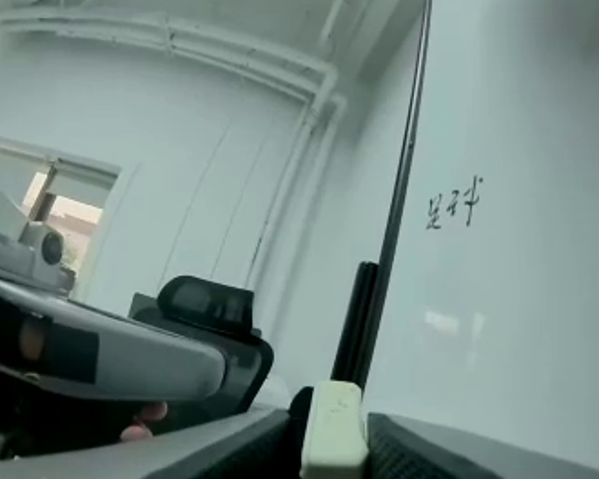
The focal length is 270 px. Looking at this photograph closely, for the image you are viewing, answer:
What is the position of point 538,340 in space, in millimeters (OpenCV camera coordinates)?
(88, 35, 75)

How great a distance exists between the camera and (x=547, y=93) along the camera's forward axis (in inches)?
4.03

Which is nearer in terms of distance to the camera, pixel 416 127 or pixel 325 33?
pixel 416 127

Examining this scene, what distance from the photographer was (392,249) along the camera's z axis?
0.206 meters

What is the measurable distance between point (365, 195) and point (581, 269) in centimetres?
147.2

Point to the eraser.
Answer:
[333, 450]

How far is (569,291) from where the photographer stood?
0.228 ft

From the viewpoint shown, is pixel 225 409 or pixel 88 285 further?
pixel 88 285

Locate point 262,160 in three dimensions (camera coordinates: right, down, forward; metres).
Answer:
(-0.275, -0.580, 2.010)

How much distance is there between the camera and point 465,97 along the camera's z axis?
0.179 m

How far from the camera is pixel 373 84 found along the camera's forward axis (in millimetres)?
2429

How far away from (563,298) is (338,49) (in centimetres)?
273.2

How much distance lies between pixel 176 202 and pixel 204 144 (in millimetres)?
480

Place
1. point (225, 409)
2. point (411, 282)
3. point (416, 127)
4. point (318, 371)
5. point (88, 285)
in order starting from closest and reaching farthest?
point (411, 282)
point (416, 127)
point (225, 409)
point (318, 371)
point (88, 285)

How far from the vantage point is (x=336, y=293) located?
138.9 cm

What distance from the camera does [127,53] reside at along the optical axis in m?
2.056

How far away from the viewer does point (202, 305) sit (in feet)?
2.867

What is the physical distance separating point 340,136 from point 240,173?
0.872 meters
